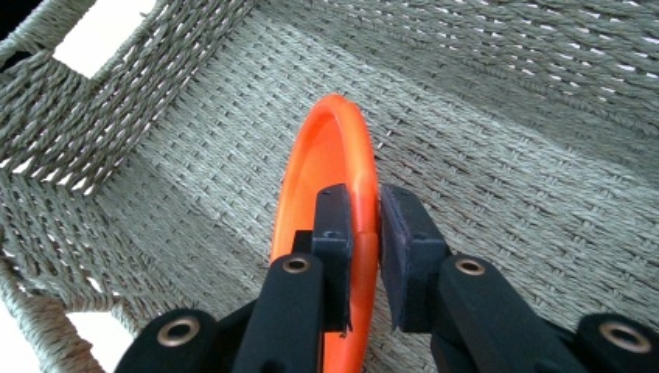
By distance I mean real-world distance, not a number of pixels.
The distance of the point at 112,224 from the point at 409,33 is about 275 mm.
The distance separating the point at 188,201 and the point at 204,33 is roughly 145 mm.
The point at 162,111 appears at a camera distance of 299 mm.
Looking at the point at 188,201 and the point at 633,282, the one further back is the point at 188,201.
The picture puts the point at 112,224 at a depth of 271 mm.
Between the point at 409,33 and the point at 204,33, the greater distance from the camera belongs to the point at 204,33.
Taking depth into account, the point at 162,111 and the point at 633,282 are 351 mm apart.
